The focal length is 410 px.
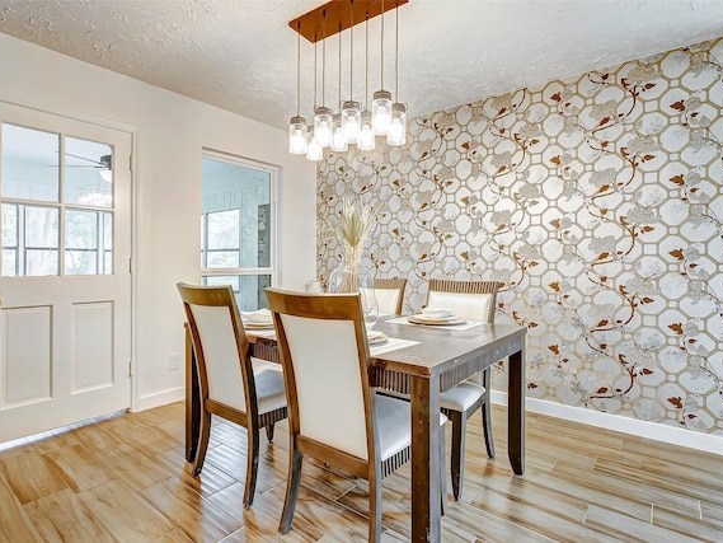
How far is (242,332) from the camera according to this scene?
5.66ft

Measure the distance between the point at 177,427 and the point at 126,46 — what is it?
2.32 meters

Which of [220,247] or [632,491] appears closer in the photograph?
[632,491]

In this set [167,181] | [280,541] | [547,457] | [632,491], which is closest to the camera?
[280,541]

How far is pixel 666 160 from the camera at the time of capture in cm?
244

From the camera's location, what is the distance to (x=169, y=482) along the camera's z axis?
195 cm

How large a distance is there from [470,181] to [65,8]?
8.72 feet

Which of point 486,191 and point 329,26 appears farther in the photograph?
point 486,191

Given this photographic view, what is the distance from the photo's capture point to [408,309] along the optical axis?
354 cm

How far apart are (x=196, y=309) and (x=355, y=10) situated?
5.38 feet

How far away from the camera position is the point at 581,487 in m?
1.92

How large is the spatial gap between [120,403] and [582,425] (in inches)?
122

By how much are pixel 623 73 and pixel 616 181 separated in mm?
668

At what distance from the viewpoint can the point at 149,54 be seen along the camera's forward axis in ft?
8.27

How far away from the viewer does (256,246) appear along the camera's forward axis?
3853 mm

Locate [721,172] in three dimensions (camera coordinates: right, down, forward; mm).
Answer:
(1997, -550, 2281)

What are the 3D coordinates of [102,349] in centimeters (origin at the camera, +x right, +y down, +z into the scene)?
(-172, 52, 276)

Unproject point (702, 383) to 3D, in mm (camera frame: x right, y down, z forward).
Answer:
(1952, 641, 2356)

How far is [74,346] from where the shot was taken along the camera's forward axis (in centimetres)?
263

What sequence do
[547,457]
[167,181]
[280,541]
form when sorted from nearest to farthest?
[280,541] < [547,457] < [167,181]

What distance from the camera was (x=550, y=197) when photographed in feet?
9.35

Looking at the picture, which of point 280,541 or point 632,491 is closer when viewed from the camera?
point 280,541

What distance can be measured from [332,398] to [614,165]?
7.73ft
